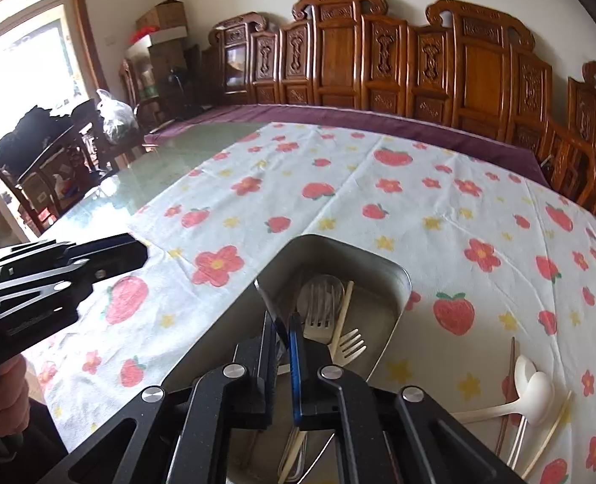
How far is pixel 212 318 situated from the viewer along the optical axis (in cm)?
25.5

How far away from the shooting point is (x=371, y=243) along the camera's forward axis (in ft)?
1.025

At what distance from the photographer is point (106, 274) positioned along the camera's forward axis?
0.120 m

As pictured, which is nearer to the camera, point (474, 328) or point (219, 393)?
point (219, 393)

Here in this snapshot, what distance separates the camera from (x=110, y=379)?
0.200m

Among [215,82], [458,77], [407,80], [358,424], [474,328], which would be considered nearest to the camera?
[358,424]

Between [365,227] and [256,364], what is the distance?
27.6 cm

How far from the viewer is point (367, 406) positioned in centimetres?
6.0

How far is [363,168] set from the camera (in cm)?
45.1

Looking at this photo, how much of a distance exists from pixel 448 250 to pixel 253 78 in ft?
5.089

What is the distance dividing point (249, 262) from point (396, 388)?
215mm

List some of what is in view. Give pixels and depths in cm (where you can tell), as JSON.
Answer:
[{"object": "thin metal utensil", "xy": [265, 294]}, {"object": "steel tray", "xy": [404, 282], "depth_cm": 20.6}, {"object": "white spoon", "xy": [531, 387]}, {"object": "metal fork", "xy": [318, 309], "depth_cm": 23.8}]

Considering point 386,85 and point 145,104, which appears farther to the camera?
point 145,104

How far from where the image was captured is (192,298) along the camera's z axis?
0.910 ft

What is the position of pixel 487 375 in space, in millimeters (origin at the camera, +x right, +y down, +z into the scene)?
(180, 120, 172)

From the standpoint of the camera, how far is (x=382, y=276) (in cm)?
23.0

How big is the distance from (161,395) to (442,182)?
18.76 inches

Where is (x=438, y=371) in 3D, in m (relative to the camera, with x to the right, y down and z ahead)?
(0.127, 0.112, 0.188)
